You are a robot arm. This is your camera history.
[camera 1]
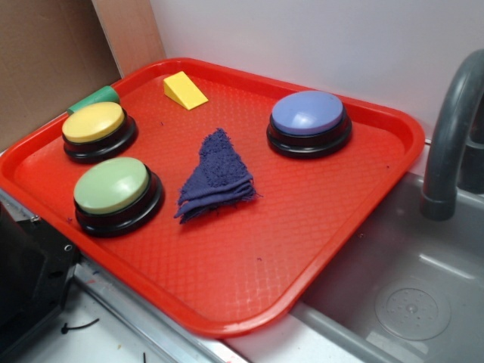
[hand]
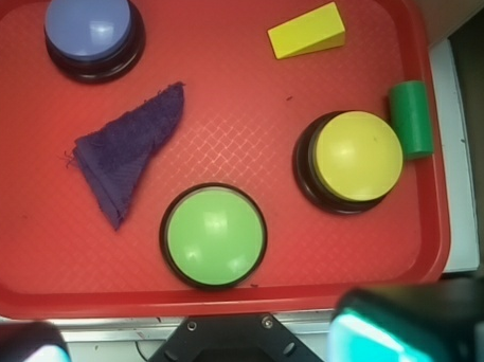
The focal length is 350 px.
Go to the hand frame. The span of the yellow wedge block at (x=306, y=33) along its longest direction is 7cm.
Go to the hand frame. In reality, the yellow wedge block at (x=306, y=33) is 4cm wide.
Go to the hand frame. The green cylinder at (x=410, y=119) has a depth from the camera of 31cm.
